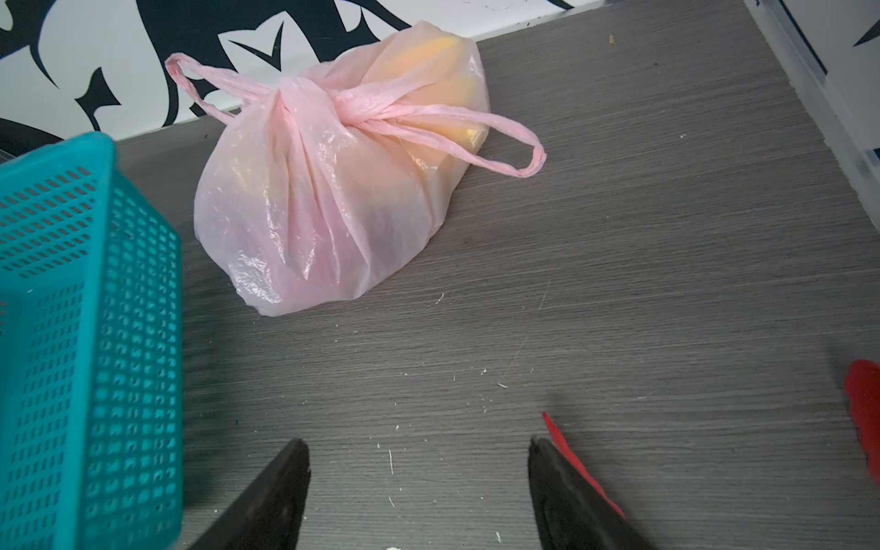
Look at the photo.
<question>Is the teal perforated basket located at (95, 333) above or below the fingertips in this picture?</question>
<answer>Above</answer>
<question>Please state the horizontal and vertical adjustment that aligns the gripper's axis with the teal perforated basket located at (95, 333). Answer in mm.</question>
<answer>left by 234, down by 47</answer>
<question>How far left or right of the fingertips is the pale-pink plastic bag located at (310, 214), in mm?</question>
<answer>left by 82</answer>
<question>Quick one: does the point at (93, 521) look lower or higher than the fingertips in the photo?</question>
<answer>Lower</answer>
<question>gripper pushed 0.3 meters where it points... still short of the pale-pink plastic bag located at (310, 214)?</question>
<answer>No</answer>
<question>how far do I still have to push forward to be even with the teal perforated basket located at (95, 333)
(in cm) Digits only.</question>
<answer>12.3</answer>
